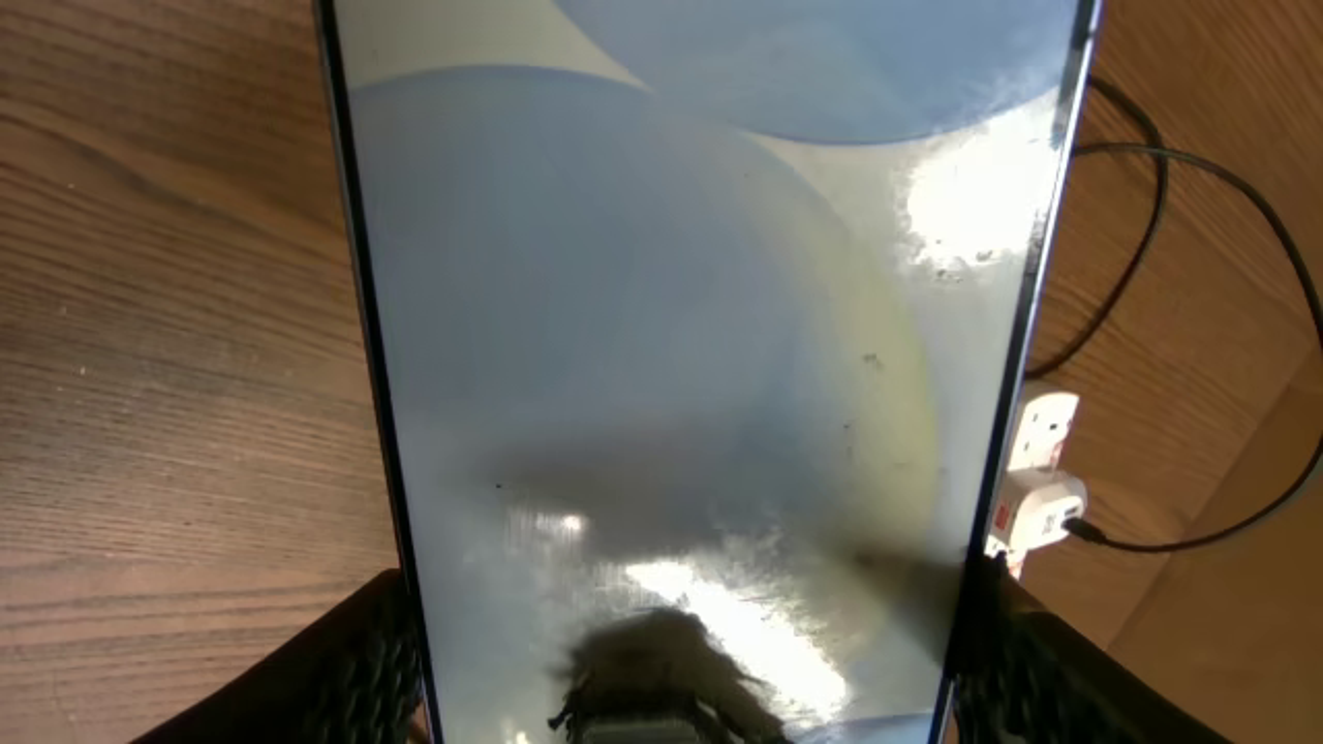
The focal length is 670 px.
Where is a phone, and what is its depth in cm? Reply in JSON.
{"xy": [699, 203], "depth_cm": 7.1}
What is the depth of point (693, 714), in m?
0.092
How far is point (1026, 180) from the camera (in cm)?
6.9
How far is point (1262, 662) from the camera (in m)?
0.637
